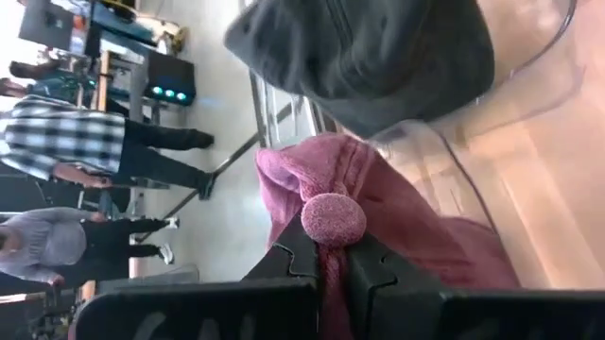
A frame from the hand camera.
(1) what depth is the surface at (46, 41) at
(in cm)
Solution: about 299.5cm
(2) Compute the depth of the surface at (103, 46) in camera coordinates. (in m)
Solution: about 3.232m
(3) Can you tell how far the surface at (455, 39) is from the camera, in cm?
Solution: about 21.9cm
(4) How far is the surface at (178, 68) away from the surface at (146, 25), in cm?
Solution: about 90.1cm
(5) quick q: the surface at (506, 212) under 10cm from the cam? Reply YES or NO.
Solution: NO
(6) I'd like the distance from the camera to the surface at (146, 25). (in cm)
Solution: about 350.9cm
